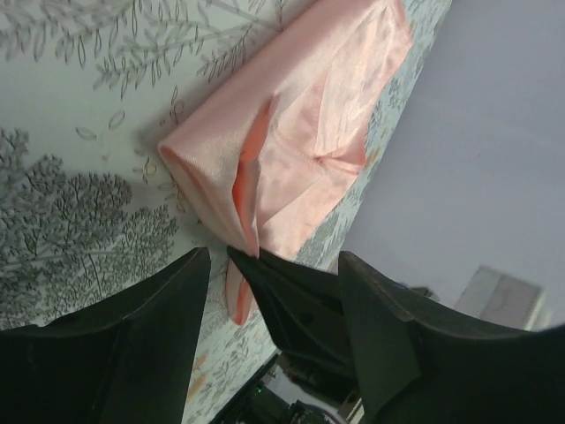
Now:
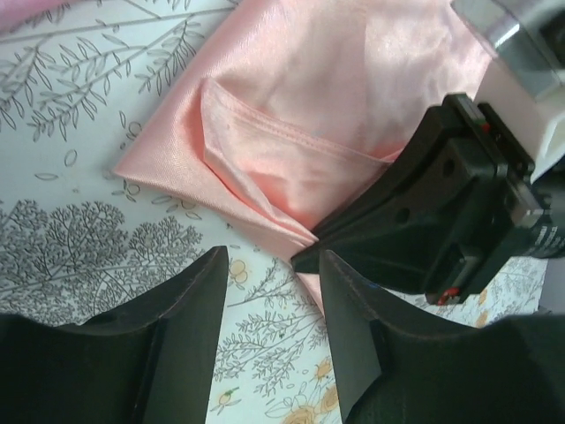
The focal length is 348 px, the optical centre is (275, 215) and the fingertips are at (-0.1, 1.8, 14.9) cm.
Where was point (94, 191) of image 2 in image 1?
[120, 163]
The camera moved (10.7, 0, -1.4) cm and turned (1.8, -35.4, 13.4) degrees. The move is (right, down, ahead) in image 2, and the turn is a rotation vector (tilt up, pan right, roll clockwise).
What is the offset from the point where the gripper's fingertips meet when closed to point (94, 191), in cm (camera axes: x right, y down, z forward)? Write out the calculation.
Same point in image 1: (120, 163)
Lens distortion: small
With the camera's turn undone = (120, 163) rotated by (-1.8, 35.4, -13.4) degrees = (337, 188)
Shift in x = 337 - 94 = 243 px
Pixels from centre = 337 - 275 = 62 px
Depth = (focal length * move right - pixels from centre * move ahead) / shift = (348 * 10.7 - 62 * (-1.4)) / 243 = (3723.6 - (-86.8)) / 243 = 3810.4 / 243 = 15.7 cm
Right of the camera = (x - centre x) * depth / focal length = (94 - 275) * 15.7 / 348 = -8.2 cm
Down from the camera = (y - centre y) * depth / focal length = (191 - 215) * 15.7 / 348 = -1.1 cm
From the fingertips = (right, down, depth) - fingertips = (-8.2, -1.1, 15.7) - (-0.1, 1.8, 14.9) = (-8.1, -2.9, 0.8) cm
If I closed now, would that point be between the fingertips? no
